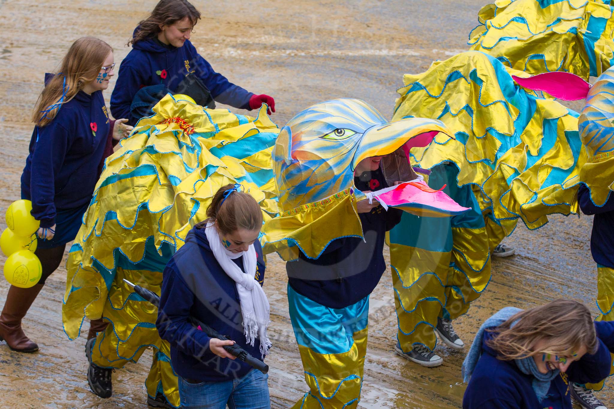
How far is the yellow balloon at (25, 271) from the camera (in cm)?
712.5
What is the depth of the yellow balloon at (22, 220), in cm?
706.2
